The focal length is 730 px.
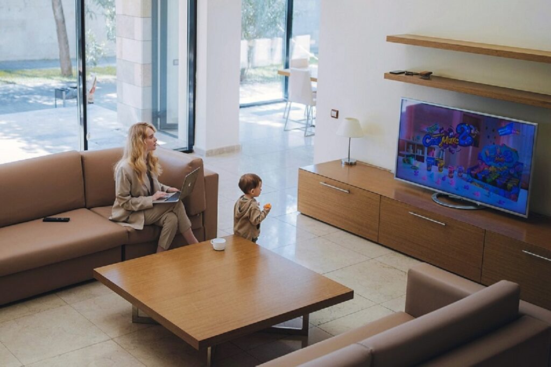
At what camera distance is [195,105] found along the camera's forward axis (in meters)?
8.90

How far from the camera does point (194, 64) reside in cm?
873

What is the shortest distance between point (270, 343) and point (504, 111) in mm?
2748

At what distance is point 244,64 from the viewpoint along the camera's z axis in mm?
11680

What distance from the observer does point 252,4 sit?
11.4m

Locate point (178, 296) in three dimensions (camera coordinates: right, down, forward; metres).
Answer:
(-0.58, 0.68, 4.40)

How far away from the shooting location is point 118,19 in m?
8.04

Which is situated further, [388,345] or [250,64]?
[250,64]

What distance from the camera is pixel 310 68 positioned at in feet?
38.1

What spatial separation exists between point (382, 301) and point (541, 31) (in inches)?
93.6

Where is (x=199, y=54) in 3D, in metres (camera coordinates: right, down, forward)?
(-0.90, -1.53, 8.67)

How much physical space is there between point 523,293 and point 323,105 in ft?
9.76

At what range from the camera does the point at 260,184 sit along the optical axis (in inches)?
204

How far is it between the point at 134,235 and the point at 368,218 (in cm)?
208

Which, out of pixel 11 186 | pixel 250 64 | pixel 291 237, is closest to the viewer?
pixel 11 186

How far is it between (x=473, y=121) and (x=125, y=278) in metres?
2.98

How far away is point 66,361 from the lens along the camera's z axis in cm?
436

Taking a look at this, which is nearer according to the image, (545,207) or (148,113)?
(545,207)

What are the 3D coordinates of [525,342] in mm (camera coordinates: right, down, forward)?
(1229, 780, 3592)

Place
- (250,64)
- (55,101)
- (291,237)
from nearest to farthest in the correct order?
(291,237)
(55,101)
(250,64)

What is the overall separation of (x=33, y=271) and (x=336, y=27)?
3742 millimetres

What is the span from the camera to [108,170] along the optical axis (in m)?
5.86
